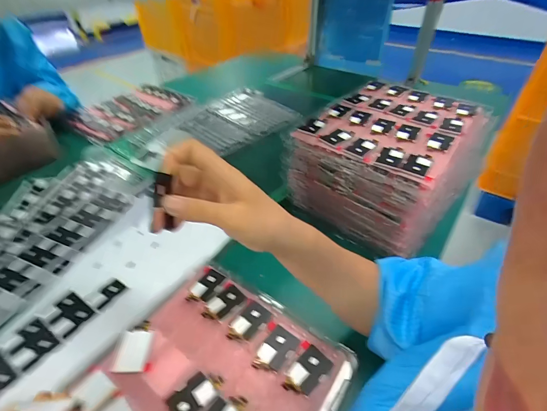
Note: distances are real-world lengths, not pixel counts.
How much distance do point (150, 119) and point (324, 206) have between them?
585 millimetres

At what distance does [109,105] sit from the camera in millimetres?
872

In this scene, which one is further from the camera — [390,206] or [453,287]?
[390,206]

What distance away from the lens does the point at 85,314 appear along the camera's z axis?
0.40 meters

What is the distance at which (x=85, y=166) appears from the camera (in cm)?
66.1

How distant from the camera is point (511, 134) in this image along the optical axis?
1085mm

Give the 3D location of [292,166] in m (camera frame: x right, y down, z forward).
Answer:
(0.033, -0.069, 0.529)

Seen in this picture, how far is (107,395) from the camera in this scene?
31.4 centimetres

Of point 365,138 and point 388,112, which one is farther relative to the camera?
point 388,112

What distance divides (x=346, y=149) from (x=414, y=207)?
0.13 metres

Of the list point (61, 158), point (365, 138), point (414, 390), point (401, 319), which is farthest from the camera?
point (61, 158)

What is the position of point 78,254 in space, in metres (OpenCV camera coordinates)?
(-0.318, 0.080, 0.483)

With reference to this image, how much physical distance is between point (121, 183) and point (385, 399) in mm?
593

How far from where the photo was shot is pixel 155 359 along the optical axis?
345 mm

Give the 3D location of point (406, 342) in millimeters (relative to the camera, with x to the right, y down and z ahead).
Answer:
(137, 141, 306)

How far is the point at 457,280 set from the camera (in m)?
0.28

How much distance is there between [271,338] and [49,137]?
67.8 cm

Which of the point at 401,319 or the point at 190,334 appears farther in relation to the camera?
the point at 190,334

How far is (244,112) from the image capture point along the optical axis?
804mm

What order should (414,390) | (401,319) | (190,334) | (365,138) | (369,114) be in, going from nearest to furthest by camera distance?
(414,390)
(401,319)
(190,334)
(365,138)
(369,114)

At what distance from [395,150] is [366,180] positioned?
0.06 metres

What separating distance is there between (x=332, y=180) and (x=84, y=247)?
1.402ft

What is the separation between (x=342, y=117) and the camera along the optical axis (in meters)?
0.53
